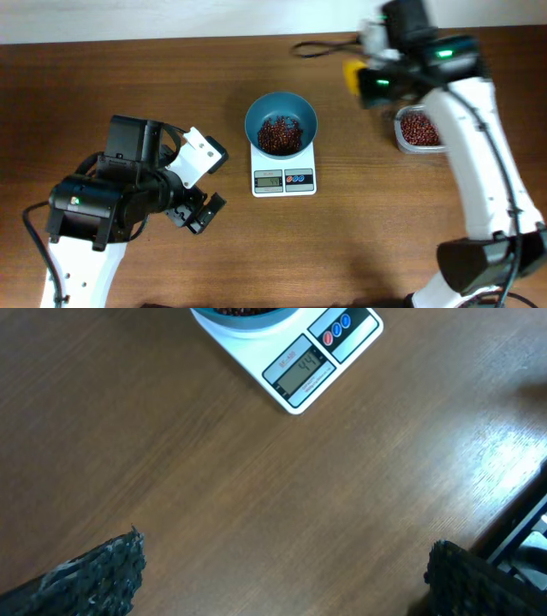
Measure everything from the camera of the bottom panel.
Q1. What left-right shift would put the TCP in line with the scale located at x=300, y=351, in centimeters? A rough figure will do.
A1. 1 cm to the right

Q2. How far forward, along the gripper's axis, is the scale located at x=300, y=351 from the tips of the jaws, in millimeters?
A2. approx. 289 mm

